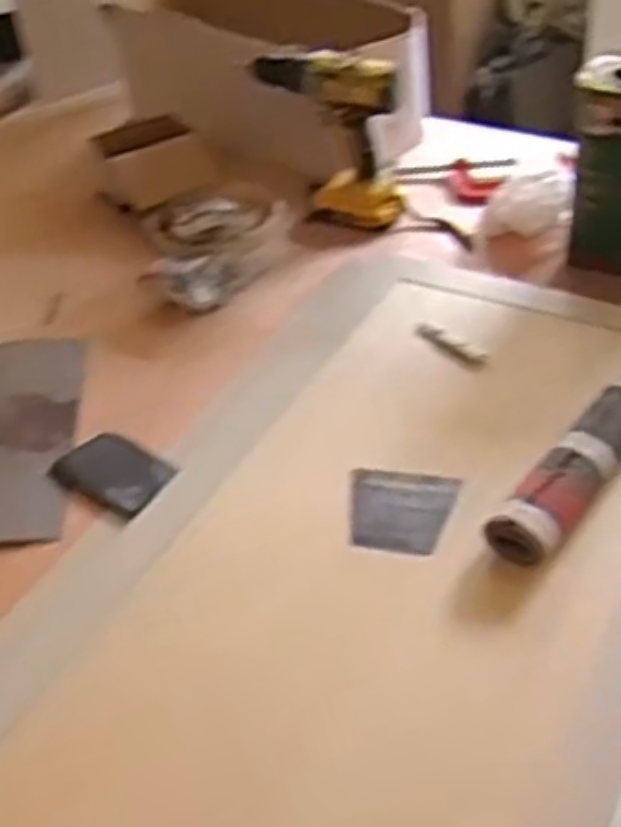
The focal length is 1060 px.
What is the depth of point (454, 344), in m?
1.138
